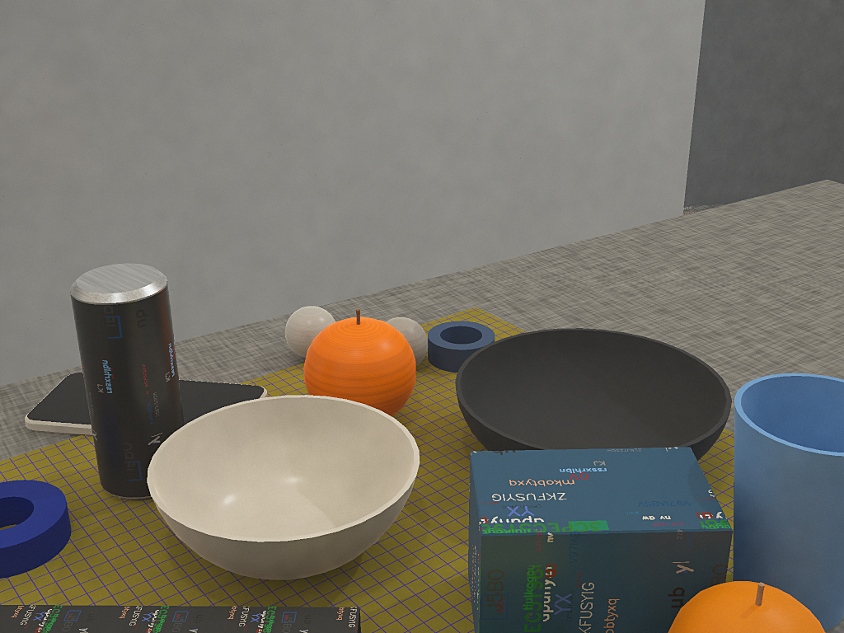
Give the depth of the ball at <306, 327> relative to the camera.
75.6 cm.
How far does the camera sit from the bowl at <590, 393>?
69.8 cm.
am i right that the can at <127, 370> is further from camera than the surface at <799, 607>
True or false?
True.
I need the actual distance from the bowl at <590, 393> to the can at <127, 370>, not the on-screen one.
30.9 cm.
depth from camera for the surface at <202, 158>
100.9 cm.
Please give distance of the box at <591, 539> from the ball at <306, 327>.
35.5 cm.
How far does the camera sit from the box at <591, 539>?
45.2 cm.
